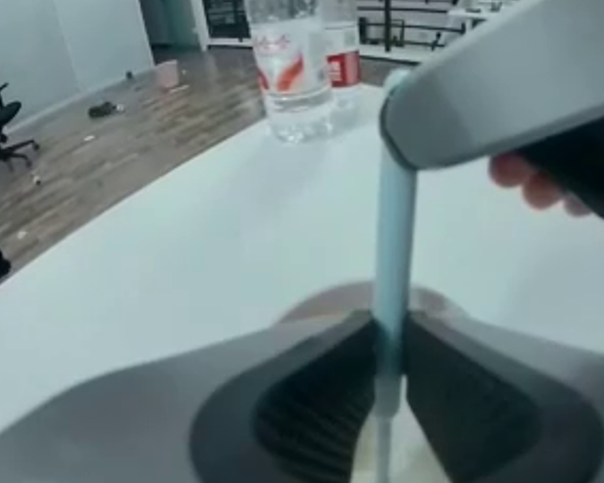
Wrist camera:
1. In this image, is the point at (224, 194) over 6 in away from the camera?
Yep.
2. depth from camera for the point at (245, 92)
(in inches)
115.0 in.
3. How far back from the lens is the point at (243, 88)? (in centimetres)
304.8 cm.
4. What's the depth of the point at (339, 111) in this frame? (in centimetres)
45.0 cm.
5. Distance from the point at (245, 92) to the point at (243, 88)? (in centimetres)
17.3 cm.
